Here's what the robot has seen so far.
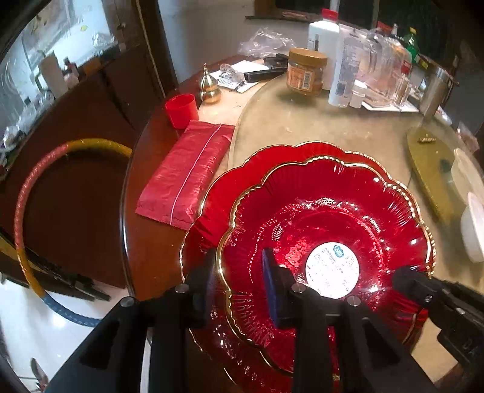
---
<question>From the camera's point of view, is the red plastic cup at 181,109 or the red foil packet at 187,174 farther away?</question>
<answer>red plastic cup</answer>
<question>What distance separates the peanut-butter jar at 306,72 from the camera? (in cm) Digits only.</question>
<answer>24.2</answer>
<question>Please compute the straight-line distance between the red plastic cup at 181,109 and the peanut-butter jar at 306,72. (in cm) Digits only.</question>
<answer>21.8</answer>
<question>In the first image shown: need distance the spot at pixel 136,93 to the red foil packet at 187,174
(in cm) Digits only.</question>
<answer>114.4</answer>
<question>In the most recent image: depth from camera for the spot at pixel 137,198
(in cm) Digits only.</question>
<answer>23.0</answer>
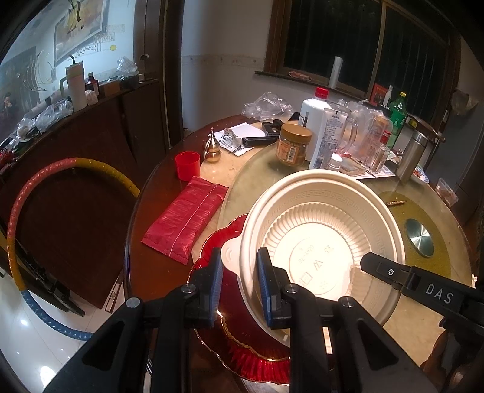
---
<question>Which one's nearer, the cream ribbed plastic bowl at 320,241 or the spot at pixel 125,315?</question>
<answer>spot at pixel 125,315</answer>
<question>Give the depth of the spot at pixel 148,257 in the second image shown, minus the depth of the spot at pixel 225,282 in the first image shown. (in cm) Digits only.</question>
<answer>14.7</answer>
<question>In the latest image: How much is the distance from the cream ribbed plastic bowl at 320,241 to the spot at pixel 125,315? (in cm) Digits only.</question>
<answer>16.6</answer>
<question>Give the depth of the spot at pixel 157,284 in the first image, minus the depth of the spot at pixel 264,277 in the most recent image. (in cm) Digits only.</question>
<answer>8.5</answer>
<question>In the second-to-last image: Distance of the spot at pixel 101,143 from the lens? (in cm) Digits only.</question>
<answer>63.0</answer>
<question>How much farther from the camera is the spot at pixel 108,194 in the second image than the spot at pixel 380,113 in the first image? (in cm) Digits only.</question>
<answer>51.0</answer>
